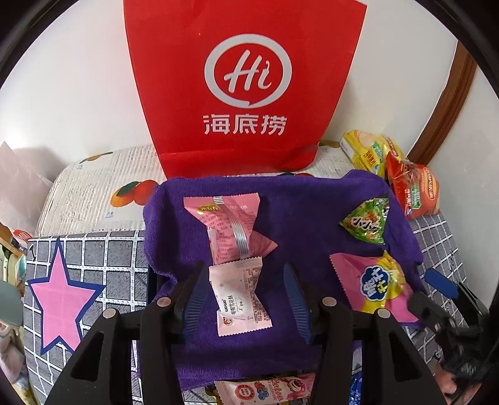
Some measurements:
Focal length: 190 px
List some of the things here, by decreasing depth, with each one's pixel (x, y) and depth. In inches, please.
- yellow snack packet: [368, 151]; 11.2 in
- purple towel: [302, 215]; 9.5 in
- green candy packet: [366, 223]; 8.4 in
- pink snack packet: [229, 221]; 6.6 in
- pink snack packet: [234, 284]; 6.5 in
- pink snack packet: [369, 284]; 6.4 in

